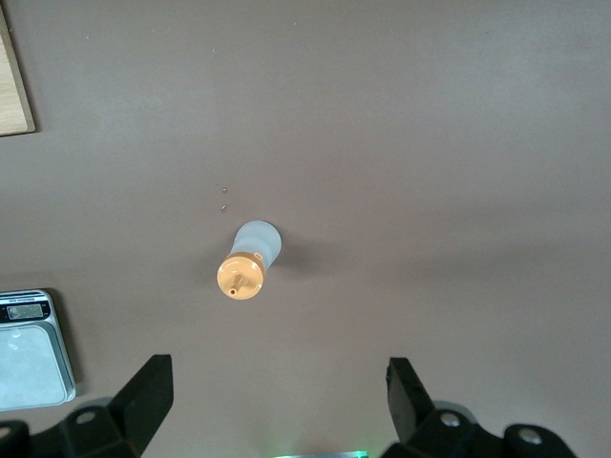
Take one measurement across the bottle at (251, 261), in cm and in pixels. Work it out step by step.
True size ≈ 4.8 cm
Edge pixels: (231, 251), (267, 269)
Size in the image = √((267 - 231)² + (269 - 251)²) = 40 px
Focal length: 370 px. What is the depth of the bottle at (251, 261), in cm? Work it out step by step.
Depth = focal length × true size / size in the image = 370 × 4.8 / 40 = 44.4 cm
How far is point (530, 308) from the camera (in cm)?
59.2
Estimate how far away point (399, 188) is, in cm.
55.1
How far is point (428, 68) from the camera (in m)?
0.511
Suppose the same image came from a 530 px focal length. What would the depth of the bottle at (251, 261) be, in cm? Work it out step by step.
Depth = focal length × true size / size in the image = 530 × 4.8 / 40 = 63.6 cm
